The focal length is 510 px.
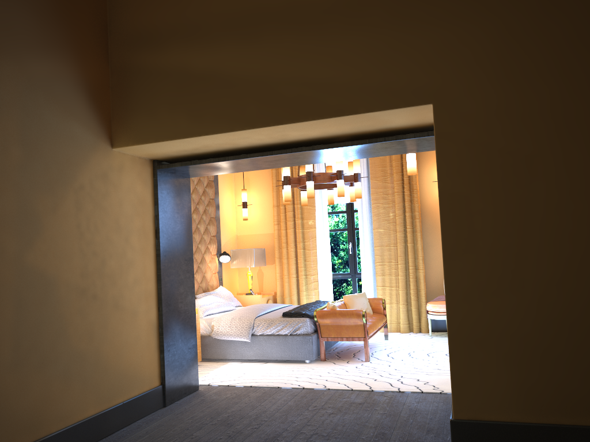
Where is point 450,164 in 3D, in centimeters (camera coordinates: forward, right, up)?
(325, 99, 43)

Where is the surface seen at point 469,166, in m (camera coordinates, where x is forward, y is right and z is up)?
(3.21, 1.10, 0.41)

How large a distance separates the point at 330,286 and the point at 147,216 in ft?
14.4

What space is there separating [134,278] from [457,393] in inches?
104

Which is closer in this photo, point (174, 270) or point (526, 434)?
point (526, 434)

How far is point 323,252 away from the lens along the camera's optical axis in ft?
27.4

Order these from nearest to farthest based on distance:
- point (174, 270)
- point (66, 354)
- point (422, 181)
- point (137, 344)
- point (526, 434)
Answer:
point (526, 434), point (66, 354), point (137, 344), point (174, 270), point (422, 181)

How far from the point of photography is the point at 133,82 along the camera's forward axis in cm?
404

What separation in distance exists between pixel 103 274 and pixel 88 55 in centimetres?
167

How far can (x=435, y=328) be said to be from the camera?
7846mm

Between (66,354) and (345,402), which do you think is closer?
(66,354)

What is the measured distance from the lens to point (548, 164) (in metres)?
3.07

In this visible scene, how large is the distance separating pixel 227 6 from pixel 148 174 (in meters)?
1.59

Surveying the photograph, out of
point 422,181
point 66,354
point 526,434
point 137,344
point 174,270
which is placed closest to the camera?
point 526,434

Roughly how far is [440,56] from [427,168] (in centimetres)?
482

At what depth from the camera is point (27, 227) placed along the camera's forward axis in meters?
3.25

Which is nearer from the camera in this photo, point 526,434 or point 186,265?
point 526,434

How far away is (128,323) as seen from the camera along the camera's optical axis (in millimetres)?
4137

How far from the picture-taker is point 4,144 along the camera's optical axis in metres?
3.12

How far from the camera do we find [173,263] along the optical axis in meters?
4.75

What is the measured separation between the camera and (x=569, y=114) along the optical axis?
3039 mm

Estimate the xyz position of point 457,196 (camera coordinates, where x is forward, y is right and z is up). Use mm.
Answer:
(3229, 1025, 223)

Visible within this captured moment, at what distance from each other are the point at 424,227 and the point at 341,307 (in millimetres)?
2064
